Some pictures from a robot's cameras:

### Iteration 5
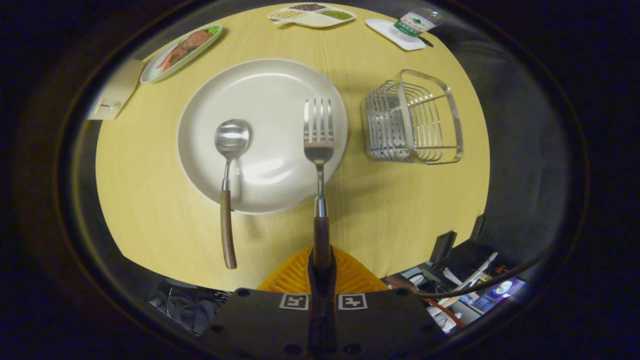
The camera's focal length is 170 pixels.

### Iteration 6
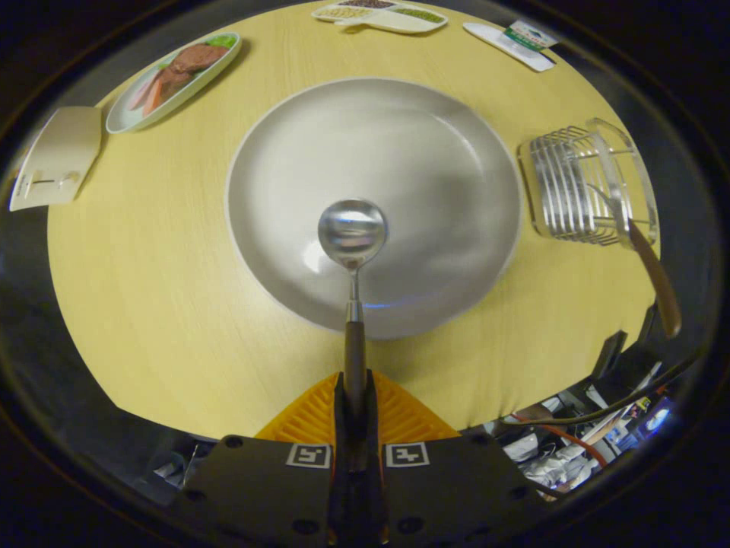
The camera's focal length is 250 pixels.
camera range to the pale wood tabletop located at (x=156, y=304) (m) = 0.187
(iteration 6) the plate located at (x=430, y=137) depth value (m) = 0.163
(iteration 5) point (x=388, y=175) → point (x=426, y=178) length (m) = 0.082
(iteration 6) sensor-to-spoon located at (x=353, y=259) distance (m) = 0.169
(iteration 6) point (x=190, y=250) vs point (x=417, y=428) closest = point (x=417, y=428)
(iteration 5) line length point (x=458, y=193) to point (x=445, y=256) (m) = 0.171
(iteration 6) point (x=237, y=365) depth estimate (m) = 0.200
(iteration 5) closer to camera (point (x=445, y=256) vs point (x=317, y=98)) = point (x=317, y=98)
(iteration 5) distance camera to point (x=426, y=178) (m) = 0.245
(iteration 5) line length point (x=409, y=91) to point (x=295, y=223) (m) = 0.309
